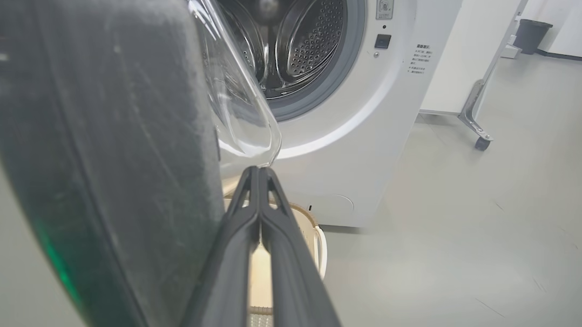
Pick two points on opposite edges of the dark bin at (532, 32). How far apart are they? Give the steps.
Actual size: about 28.8 cm
Opposite edges: (526, 53), (537, 21)
Size in pixels = sqrt((537 - 526)^2 + (53 - 21)^2) = 34 px
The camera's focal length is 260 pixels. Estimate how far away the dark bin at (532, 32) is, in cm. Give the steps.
Distance from the camera = focal length * actual size / size in pixels = 260 * 28.8 / 34 = 220.2 cm
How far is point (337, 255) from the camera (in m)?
0.62
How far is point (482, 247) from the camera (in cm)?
64.9
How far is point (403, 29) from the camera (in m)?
0.40
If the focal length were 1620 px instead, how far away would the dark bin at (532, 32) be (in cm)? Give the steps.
Distance from the camera = focal length * actual size / size in pixels = 1620 * 28.8 / 34 = 1372.2 cm
